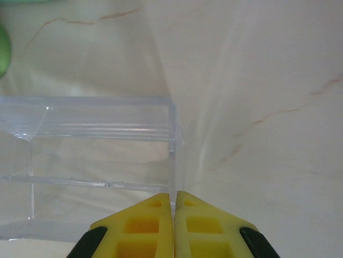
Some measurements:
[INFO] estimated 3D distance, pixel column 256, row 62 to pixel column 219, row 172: 7 cm
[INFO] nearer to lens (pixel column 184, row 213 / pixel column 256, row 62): Pixel column 184, row 213
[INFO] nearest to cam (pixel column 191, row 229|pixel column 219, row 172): Pixel column 191, row 229
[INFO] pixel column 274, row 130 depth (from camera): 12 cm
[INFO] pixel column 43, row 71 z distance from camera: 15 cm
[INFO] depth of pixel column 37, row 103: 16 cm
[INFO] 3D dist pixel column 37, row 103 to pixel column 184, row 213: 14 cm
